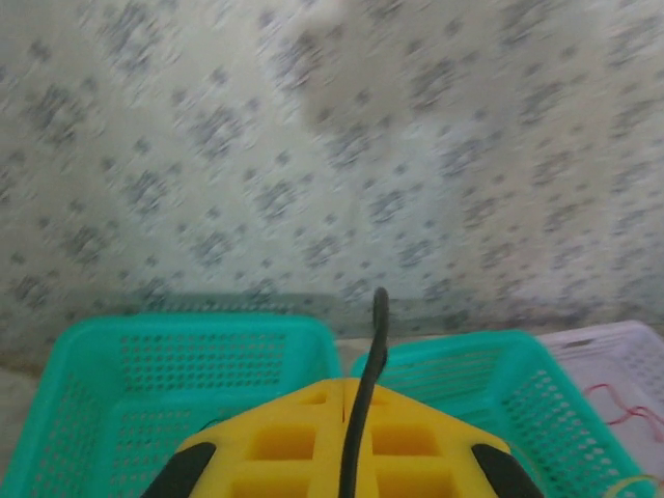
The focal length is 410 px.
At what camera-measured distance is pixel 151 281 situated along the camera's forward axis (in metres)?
0.430

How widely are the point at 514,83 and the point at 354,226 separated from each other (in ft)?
0.661

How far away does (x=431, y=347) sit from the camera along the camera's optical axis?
18.06 inches

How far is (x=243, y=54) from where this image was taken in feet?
0.981

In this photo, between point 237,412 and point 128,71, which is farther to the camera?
point 237,412

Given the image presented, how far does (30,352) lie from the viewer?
459mm

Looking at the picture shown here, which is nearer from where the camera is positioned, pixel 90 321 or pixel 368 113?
pixel 368 113

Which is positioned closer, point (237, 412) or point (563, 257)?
point (237, 412)

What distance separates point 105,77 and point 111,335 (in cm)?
23.8

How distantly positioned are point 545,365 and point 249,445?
1.657 feet

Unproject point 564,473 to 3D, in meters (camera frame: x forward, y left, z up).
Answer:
(0.452, -0.256, -0.252)

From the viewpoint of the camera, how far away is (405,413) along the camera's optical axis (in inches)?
2.88

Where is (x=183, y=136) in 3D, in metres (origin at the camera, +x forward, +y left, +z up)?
(0.331, 0.126, 0.093)

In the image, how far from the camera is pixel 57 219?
358mm

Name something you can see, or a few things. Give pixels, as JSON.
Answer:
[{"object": "black cable", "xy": [365, 394]}]

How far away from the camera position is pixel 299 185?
0.387 metres

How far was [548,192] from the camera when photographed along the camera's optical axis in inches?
18.16

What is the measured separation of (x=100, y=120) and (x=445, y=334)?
52.1 cm
